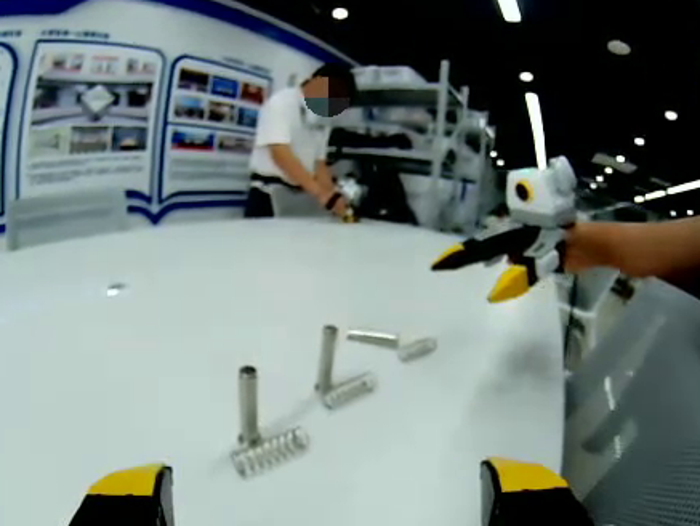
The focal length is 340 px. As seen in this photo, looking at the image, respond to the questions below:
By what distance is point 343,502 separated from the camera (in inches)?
6.33

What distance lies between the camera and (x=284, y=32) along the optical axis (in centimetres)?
261.4

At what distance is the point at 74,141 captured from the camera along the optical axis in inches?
57.49

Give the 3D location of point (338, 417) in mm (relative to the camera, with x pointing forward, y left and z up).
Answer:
(241, 7, -118)

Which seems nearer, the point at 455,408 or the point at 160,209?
the point at 455,408

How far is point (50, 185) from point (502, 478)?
7.529 feet

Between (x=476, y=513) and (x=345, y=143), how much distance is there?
268.3 centimetres

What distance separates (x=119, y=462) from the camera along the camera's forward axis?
14.9 cm

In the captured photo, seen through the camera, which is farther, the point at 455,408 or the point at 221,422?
the point at 455,408

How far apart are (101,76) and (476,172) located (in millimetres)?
3453

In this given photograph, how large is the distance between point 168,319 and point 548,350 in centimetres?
50.5

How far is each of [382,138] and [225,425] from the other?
250.8cm

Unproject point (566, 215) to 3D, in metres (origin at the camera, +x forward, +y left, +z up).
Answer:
(0.328, -0.245, 0.061)

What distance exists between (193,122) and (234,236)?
1.759 metres

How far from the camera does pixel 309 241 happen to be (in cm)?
98.1

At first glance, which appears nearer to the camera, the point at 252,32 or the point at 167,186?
the point at 167,186

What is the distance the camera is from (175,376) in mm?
256

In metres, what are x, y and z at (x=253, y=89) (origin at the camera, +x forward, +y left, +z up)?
(2.539, 0.770, 1.500)

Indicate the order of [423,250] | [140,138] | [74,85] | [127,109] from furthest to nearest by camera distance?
[140,138]
[127,109]
[74,85]
[423,250]

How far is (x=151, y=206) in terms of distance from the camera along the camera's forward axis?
2067 millimetres

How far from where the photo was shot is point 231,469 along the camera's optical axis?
0.172 metres

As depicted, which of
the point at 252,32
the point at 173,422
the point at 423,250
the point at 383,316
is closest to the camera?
the point at 173,422

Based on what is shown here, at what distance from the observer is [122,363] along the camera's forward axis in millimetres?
255
